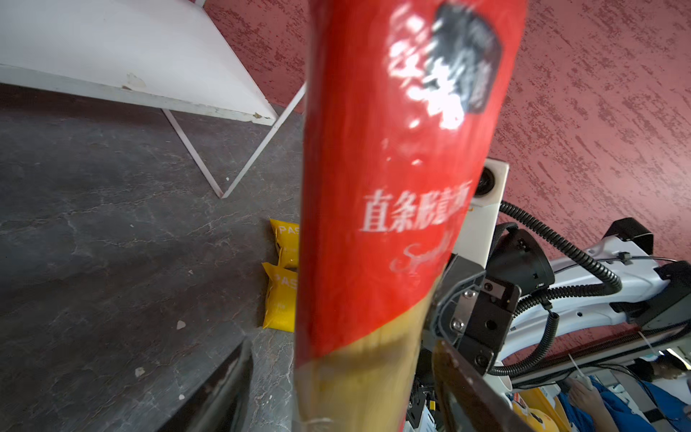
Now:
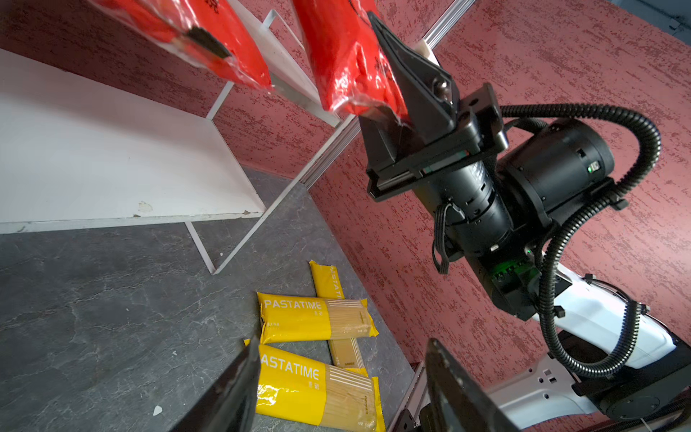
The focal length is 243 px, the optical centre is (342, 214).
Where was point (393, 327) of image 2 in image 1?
hidden
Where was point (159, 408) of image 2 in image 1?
[182, 323]
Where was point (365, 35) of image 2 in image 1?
moved
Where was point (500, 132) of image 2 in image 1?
moved
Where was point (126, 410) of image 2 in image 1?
[147, 323]
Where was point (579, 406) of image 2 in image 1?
[611, 320]
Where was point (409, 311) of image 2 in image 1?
hidden
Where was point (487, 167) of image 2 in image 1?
moved
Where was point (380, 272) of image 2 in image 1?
hidden
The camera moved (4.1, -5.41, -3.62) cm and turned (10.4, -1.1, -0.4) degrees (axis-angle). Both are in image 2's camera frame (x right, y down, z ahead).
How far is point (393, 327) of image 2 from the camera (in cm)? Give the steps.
Match in image 1: hidden, so can't triangulate
Depth by eye: about 81.4 cm
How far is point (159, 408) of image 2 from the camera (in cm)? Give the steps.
Match in image 1: (182, 323)
Lens distortion: small, but non-square pixels can throw off triangulation
Depth by eye: about 27.8 cm
